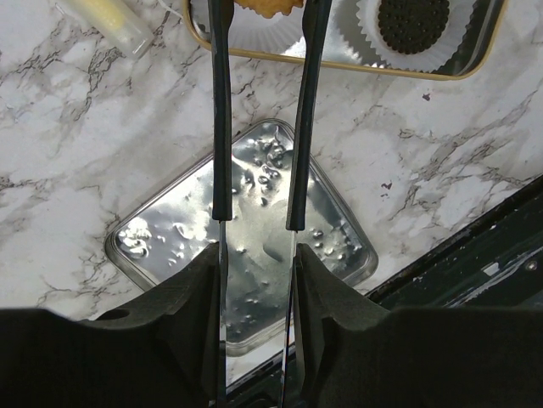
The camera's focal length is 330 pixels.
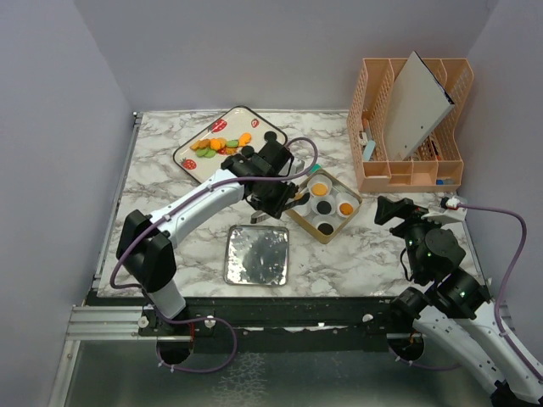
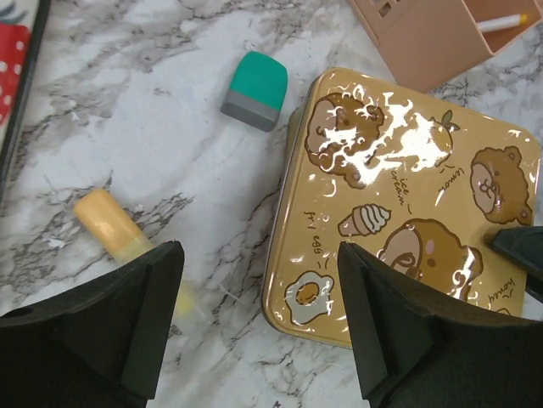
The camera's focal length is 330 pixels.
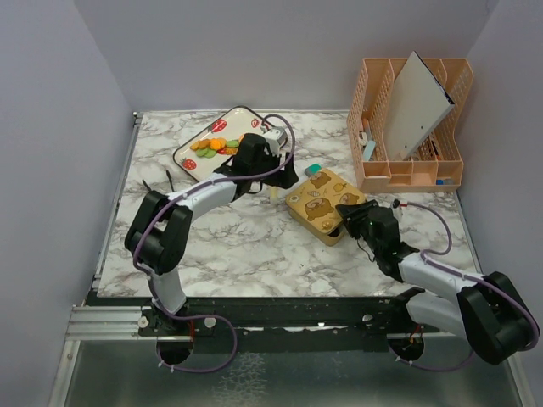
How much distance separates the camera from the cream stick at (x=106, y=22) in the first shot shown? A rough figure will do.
The cream stick at (x=106, y=22) in the first shot shown sits about 8 inches away.
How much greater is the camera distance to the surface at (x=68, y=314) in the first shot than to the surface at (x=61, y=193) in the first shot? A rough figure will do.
About 2 inches.
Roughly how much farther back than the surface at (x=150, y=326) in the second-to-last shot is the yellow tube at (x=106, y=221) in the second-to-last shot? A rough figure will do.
Close to 4 inches.
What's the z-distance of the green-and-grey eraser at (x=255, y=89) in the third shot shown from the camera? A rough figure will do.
Estimated at 10 inches.
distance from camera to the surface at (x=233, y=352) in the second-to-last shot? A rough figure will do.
Roughly 10 inches from the viewpoint.
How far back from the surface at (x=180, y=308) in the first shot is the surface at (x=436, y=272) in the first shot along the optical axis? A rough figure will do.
Estimated 11 inches.
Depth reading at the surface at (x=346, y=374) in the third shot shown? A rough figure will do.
It's about 11 inches away.
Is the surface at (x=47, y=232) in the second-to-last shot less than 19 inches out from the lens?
yes
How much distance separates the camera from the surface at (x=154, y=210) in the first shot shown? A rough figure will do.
Looks like 11 inches.
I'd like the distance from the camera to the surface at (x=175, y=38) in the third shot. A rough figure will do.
10 inches from the camera.
